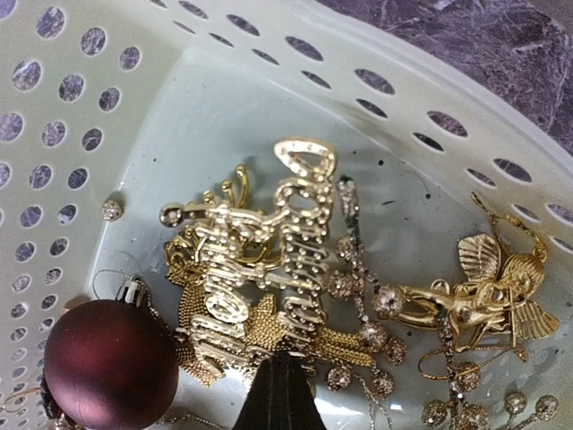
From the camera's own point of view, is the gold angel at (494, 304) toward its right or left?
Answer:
right
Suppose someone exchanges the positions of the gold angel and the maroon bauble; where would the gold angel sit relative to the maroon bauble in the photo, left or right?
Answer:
left
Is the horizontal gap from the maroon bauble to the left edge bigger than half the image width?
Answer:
no
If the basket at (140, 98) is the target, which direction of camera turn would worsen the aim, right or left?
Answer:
right
